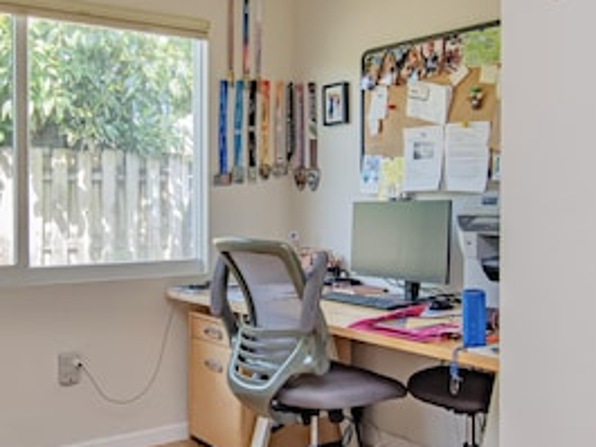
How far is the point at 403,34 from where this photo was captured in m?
3.29

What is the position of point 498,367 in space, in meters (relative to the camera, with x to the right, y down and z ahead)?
(0.52, 0.38, 2.02)

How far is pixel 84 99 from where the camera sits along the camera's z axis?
323 centimetres

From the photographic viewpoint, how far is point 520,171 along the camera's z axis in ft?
5.93

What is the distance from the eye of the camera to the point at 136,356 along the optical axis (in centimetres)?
338

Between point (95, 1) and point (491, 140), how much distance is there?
1.78 m

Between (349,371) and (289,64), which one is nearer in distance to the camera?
(349,371)

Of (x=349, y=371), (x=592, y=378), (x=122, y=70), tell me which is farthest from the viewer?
(x=122, y=70)

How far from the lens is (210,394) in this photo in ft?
10.9

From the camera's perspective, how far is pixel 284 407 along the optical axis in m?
2.58

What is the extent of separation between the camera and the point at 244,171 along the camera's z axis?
3697mm

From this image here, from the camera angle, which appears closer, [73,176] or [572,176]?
[572,176]

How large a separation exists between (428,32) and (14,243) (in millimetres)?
1974

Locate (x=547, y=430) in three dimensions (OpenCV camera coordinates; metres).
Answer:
(0.56, 0.47, 1.78)

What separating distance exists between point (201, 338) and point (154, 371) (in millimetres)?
292

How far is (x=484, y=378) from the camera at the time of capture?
2529 millimetres

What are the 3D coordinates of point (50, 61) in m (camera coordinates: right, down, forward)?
(-1.08, -0.71, 3.11)

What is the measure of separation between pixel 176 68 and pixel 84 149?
2.08 ft

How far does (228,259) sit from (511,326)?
1.10m

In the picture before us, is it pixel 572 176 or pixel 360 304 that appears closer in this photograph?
pixel 572 176

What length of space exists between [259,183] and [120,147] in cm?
76

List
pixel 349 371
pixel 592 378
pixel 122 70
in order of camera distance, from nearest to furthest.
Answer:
pixel 592 378 < pixel 349 371 < pixel 122 70

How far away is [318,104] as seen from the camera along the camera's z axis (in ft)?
12.2
